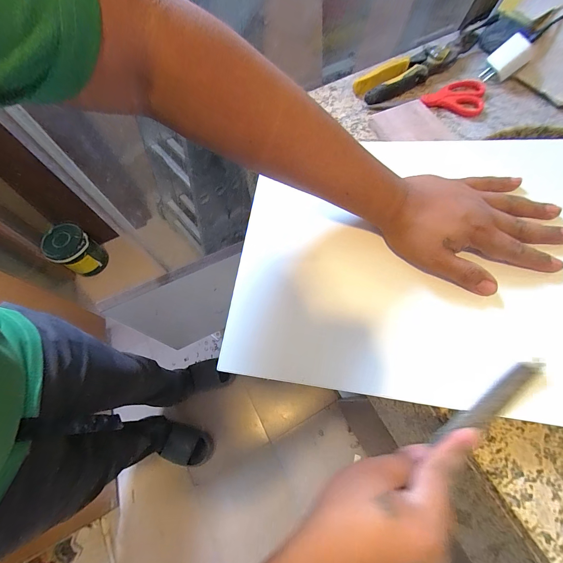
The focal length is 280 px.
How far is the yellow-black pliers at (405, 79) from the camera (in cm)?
43.7
